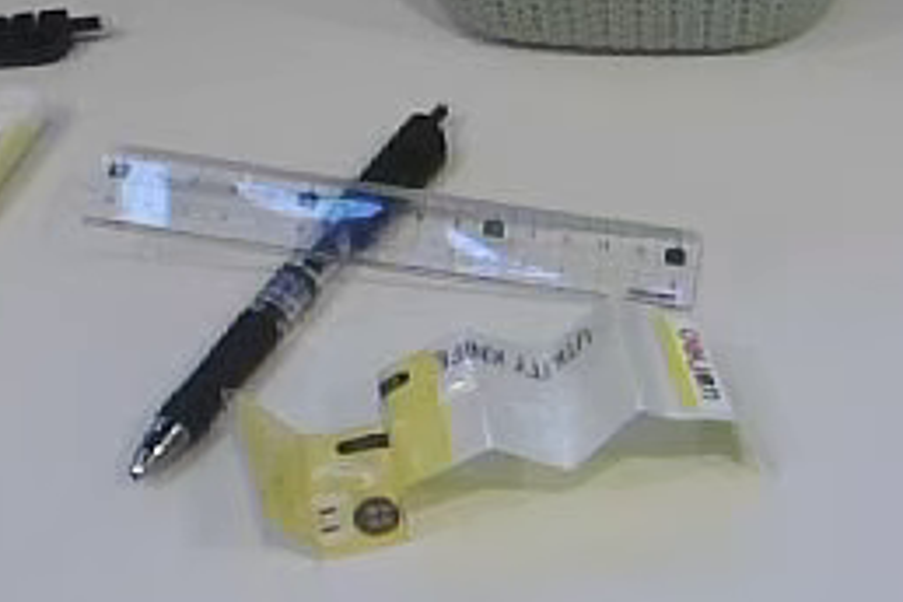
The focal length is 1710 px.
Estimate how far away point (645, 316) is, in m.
0.417
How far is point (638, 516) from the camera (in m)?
0.413
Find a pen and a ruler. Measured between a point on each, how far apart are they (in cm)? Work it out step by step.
Pen: pixel (407, 166), depth: about 47.7 cm
Ruler: pixel (211, 201), depth: about 46.7 cm
Gap across the image: about 5.3 cm
Depth gap = 47.7 - 46.7 = 1.0 cm
Straight-line distance = sqrt(gap across the image^2 + depth gap^2) = sqrt(5.3^2 + 1.0^2) = 5.4 cm
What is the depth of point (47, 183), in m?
0.484
